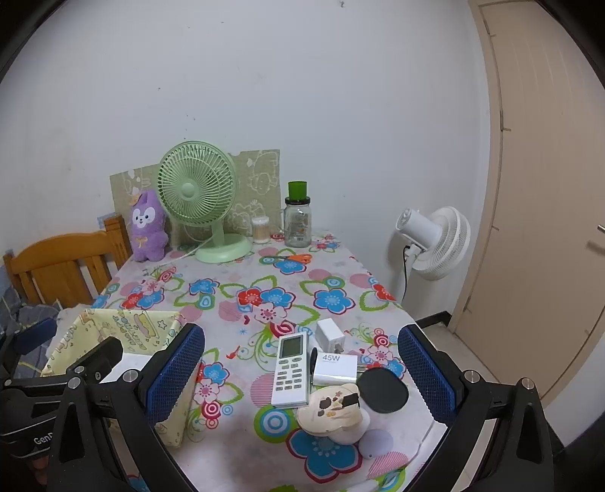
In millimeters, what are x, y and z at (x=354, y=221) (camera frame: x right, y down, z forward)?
(200, -141, 837)

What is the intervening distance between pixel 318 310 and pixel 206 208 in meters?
0.337

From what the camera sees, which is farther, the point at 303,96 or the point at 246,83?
the point at 303,96

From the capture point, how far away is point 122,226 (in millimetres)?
613

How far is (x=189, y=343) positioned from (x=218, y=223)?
57.0 cm

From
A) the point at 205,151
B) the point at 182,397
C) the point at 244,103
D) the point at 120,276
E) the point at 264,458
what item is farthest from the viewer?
the point at 244,103

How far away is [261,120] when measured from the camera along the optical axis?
0.614 metres

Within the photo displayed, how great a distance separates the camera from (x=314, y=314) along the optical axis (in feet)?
1.350

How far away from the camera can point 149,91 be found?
18.51 inches

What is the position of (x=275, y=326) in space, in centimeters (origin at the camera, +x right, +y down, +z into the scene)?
(-4.1, 11.2, 37.7)

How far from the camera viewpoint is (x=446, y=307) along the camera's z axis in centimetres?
123.1

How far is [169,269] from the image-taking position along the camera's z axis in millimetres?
566

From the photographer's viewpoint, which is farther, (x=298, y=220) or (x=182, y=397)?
(x=298, y=220)

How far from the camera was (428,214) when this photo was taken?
2.953 ft

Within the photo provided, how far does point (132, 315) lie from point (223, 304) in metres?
0.192

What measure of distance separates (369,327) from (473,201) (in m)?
1.042

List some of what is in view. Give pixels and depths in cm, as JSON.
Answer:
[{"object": "white remote", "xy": [290, 373], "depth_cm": 27.0}, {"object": "small white charger", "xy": [329, 336], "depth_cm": 31.4}, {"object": "black disc", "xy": [384, 390], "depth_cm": 24.5}]

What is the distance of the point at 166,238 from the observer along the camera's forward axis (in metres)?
0.622
